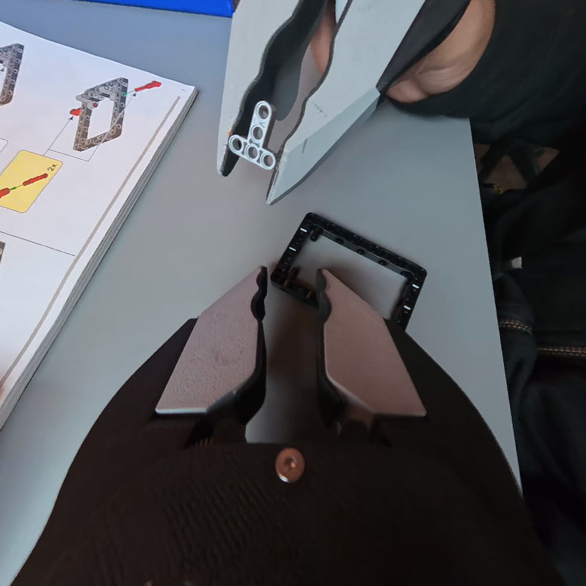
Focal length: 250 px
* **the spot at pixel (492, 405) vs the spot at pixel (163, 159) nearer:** spot at pixel (492, 405)
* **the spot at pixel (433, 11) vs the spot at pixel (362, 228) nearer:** spot at pixel (433, 11)
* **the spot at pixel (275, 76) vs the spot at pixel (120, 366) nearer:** spot at pixel (275, 76)
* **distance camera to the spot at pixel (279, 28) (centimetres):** 10.3
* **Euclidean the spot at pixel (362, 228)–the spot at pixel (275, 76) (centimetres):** 9.9
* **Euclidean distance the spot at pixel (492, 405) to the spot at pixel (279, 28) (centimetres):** 22.3
